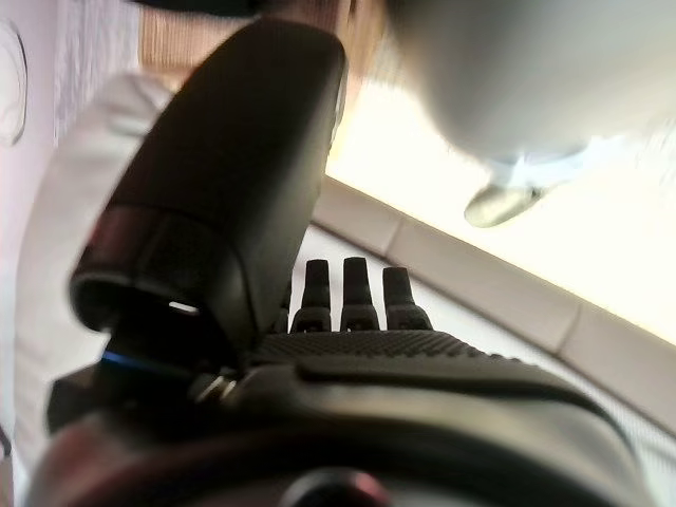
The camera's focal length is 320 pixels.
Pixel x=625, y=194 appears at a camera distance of 49 centimetres.
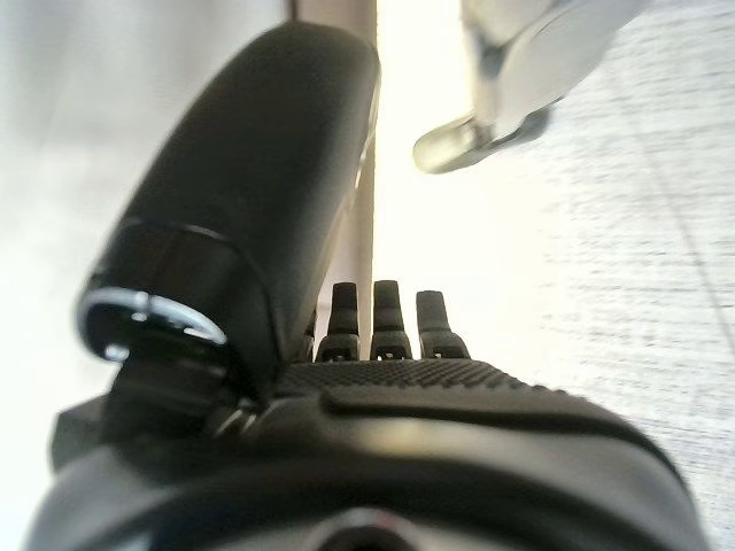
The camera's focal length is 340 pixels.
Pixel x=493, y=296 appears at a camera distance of 57 centimetres.
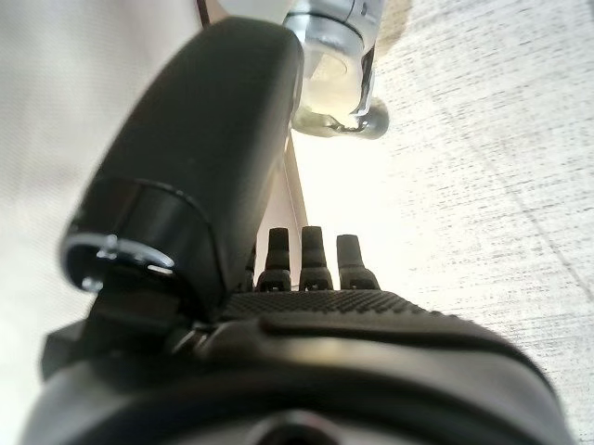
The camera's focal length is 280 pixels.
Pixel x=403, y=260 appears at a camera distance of 57 centimetres.
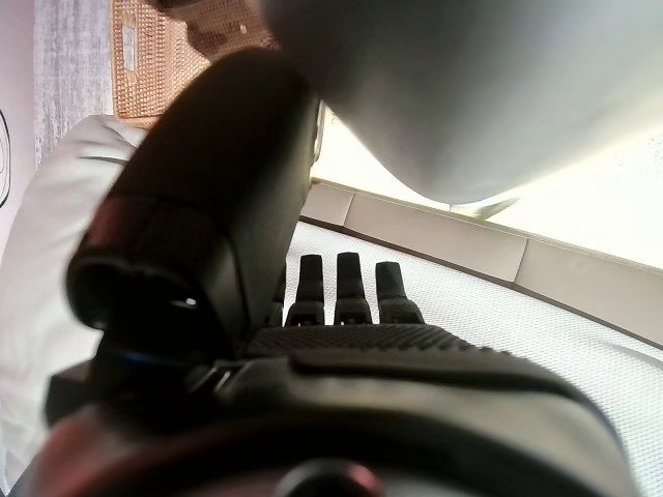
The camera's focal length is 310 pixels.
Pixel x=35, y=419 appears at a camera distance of 44 centimetres.
